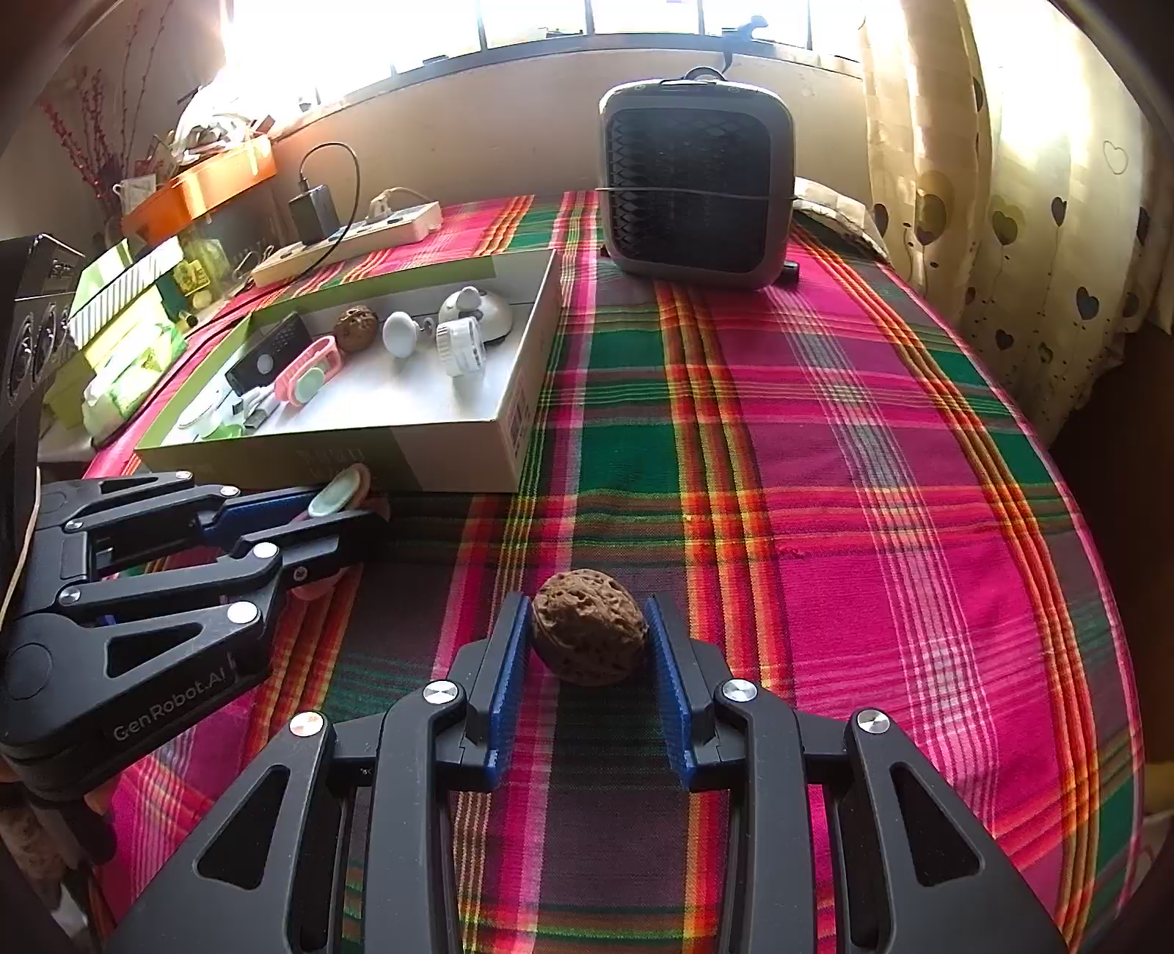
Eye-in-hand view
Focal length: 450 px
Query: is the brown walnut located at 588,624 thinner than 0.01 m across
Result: no
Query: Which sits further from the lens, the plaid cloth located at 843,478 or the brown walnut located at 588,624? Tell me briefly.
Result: The plaid cloth, I'd say.
